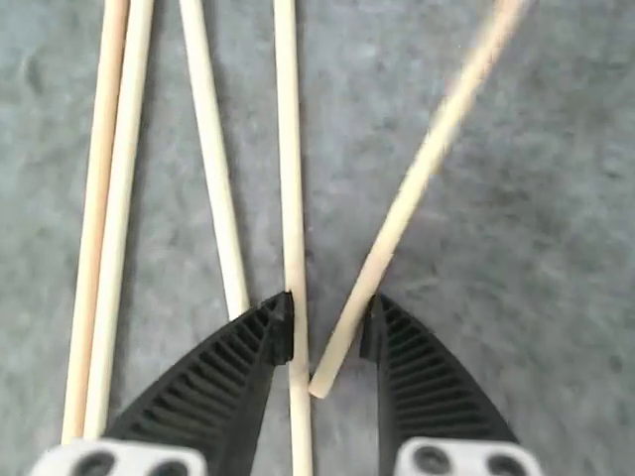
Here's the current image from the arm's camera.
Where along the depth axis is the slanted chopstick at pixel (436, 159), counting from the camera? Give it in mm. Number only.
120
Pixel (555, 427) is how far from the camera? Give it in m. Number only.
0.120
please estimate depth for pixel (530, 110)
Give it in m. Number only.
0.119
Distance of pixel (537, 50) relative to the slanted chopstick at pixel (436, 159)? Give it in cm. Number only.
3.8
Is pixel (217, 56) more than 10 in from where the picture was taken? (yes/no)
no
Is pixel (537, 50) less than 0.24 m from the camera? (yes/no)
yes
